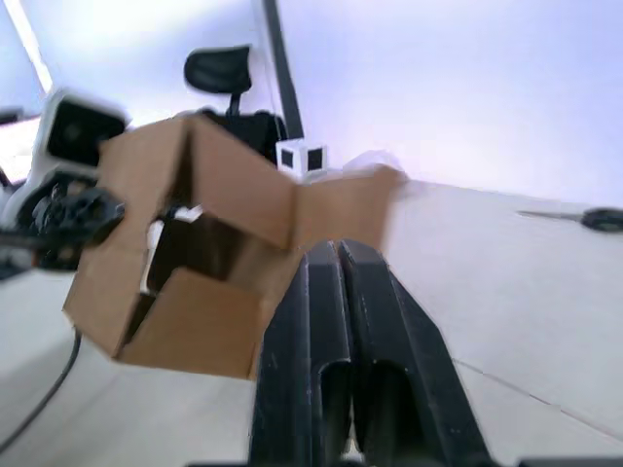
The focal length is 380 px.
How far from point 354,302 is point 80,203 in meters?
0.192

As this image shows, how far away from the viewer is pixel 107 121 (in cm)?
25.5

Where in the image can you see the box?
[196,243]

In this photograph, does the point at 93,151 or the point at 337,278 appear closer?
the point at 337,278

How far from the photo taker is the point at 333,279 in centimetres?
7.3

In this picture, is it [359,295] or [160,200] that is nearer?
[359,295]

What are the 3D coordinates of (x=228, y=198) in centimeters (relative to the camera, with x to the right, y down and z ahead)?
(-3.6, -1.4, 17.1)

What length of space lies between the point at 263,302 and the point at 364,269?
4.42 inches

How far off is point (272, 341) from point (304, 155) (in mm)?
787

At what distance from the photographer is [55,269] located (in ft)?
0.774

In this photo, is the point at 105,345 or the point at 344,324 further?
the point at 105,345

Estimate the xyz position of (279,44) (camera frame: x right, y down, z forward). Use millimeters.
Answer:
(-73, -471, 961)

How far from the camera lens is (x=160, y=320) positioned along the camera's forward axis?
0.158 metres

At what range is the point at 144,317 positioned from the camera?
6.13 inches

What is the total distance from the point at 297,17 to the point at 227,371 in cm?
92.3

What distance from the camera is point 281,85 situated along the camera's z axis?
39.81 inches

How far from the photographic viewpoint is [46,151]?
238 mm

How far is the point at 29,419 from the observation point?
1.173 ft
